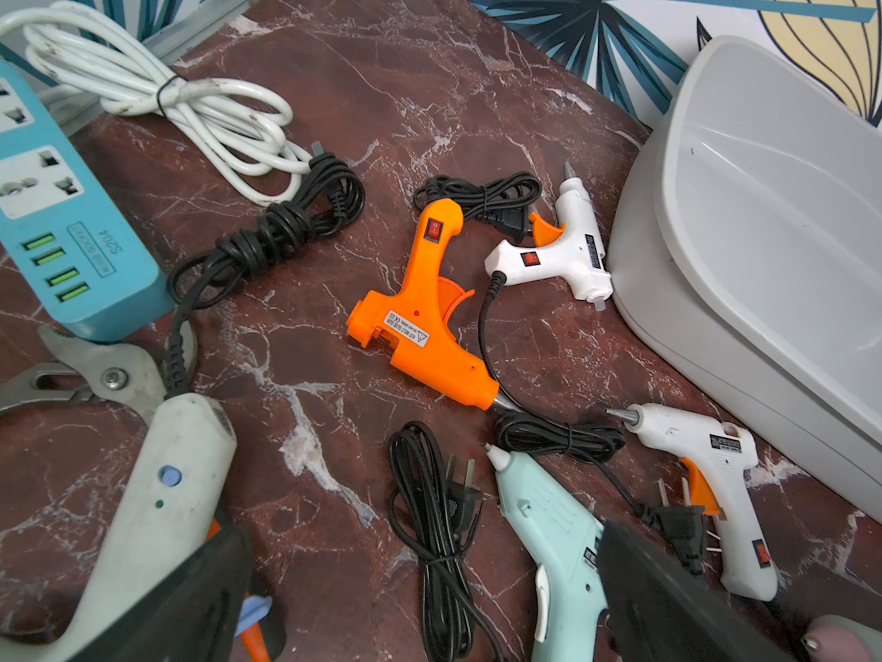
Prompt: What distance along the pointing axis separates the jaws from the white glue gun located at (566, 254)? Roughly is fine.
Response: about 22 centimeters

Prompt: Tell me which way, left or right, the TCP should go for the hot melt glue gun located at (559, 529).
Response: right

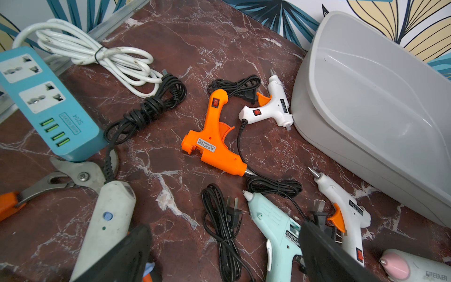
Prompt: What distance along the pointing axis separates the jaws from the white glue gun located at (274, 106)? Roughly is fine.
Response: about 23 centimeters

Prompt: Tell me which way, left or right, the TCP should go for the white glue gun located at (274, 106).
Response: right

